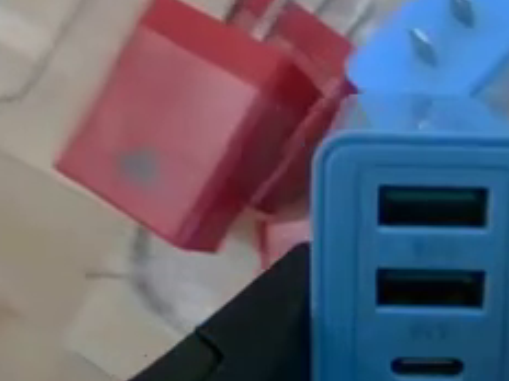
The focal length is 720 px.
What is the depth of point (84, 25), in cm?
25.8
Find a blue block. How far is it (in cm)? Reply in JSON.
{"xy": [433, 176], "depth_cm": 7.9}
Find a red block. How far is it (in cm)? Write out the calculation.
Position in the image: (205, 101)
Opposite edges: (134, 216), (245, 32)
Size in the image = √((245 − 134)² + (216 − 32)²) = 215 px
Physical size ≈ 5.5 cm
Distance from the camera = focal length × physical size / size in the image = 720 × 5.5 / 215 = 18.4 cm
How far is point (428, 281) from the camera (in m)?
0.081
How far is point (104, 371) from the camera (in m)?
0.232
